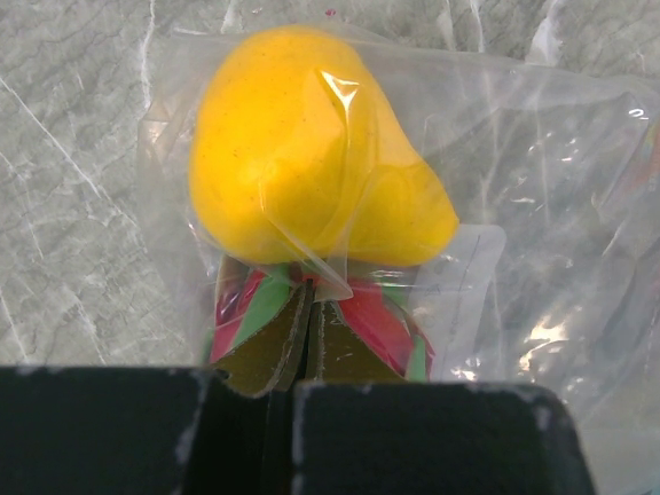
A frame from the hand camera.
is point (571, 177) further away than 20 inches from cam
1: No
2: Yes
1
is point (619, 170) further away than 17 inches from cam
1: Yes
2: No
2
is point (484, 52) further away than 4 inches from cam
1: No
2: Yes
2
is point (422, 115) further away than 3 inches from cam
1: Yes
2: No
1
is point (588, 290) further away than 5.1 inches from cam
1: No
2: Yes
2
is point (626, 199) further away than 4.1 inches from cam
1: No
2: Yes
2
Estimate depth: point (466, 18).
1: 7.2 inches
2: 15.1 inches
1
